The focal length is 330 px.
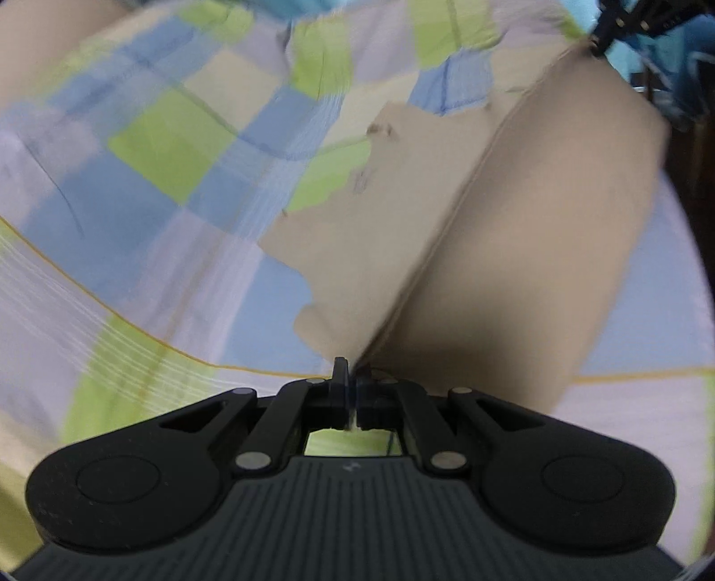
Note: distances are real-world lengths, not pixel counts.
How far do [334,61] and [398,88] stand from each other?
0.168 metres

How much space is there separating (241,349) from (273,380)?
0.069 meters

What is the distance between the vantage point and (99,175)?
0.303 metres

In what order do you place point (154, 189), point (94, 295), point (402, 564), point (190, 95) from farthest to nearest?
point (190, 95) > point (154, 189) > point (94, 295) > point (402, 564)

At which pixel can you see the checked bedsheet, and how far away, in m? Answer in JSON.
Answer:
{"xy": [148, 188], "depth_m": 0.356}

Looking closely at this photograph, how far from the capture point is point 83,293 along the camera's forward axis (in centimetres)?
26.6

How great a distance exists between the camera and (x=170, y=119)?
0.392 metres

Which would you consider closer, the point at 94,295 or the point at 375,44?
the point at 94,295

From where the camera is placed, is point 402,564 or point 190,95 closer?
point 402,564

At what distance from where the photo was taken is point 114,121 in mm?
324

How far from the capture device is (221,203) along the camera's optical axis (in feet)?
1.425

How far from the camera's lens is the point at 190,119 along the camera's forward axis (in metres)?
0.418

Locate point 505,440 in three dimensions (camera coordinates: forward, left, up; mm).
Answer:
(63, -34, -34)

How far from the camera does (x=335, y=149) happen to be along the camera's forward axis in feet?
1.515

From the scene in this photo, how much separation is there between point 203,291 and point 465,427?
370 millimetres

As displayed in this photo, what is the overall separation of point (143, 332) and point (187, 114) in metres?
0.336

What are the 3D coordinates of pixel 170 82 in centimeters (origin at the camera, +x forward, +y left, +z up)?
(39.5, 30.0, 33.2)

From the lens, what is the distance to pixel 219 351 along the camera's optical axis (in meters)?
0.347
